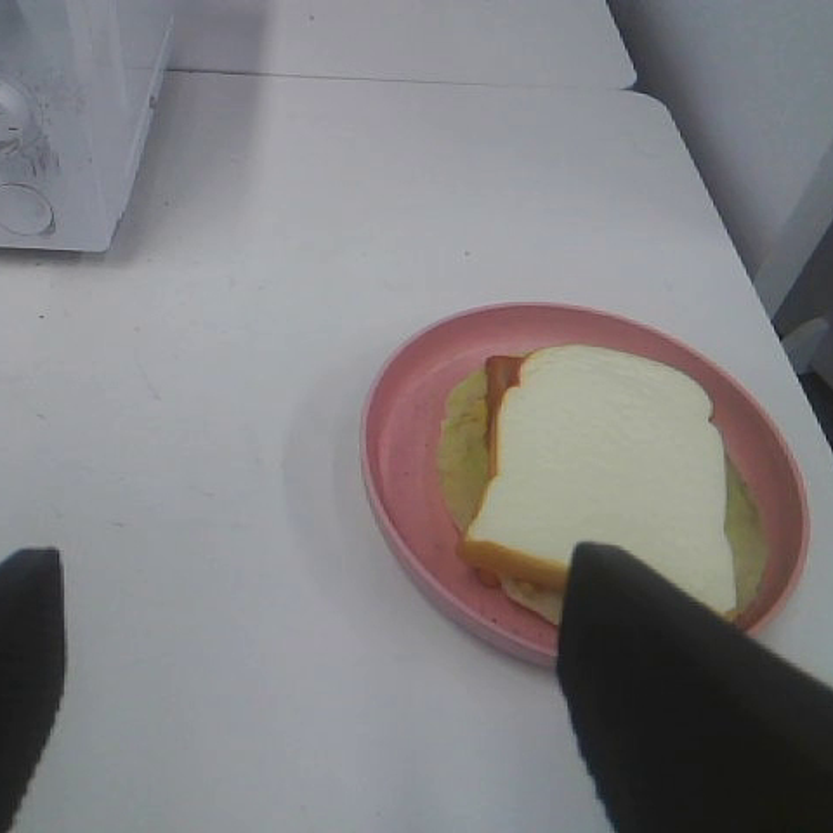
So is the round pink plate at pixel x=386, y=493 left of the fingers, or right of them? right
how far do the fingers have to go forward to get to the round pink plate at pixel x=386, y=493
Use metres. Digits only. 0.273
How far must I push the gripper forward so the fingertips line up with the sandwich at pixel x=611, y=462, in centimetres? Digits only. 24.6
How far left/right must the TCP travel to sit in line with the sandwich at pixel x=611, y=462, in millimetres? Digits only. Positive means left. -138
